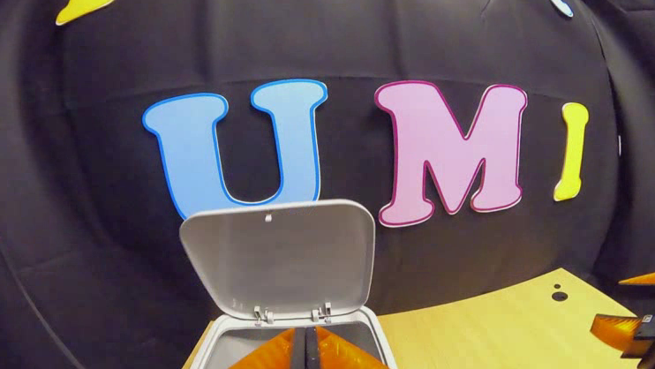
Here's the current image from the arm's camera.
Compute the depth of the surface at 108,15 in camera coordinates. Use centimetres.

33.5 centimetres from the camera.

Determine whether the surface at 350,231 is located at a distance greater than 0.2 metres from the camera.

yep

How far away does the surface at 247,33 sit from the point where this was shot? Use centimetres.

I'd say 42.0 centimetres.

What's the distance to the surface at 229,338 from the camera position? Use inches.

I'd estimate 12.4 inches.

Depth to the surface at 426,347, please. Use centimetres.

About 53.6 centimetres from the camera.

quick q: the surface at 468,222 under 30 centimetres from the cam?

nope

